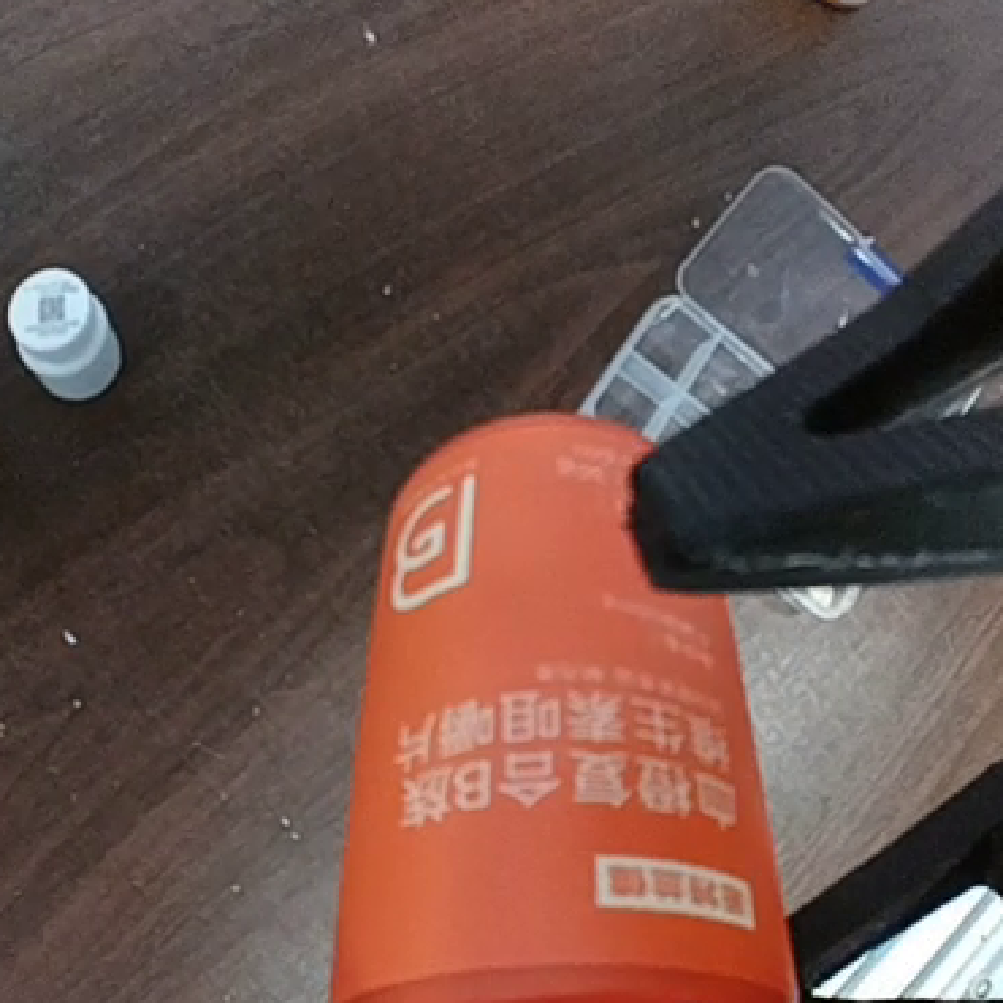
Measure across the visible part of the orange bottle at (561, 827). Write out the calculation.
Actual span ≈ 4.4 cm
Edge pixels: (350, 831), (765, 825)
Span in pixels = sqrt((765 - 350)^2 + (831 - 825)^2) = 415 px
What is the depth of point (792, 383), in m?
0.078
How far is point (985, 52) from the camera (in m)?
0.408
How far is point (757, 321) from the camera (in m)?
0.334
